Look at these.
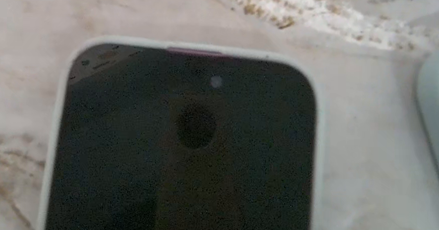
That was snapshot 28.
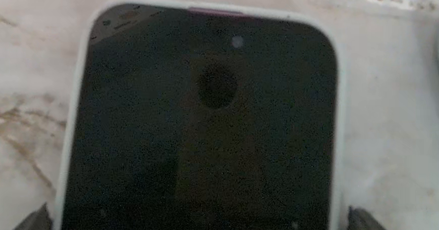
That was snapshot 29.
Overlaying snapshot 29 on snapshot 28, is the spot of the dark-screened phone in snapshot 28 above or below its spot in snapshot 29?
below
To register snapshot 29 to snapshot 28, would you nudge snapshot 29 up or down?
down
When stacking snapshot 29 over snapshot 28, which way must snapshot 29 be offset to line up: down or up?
down
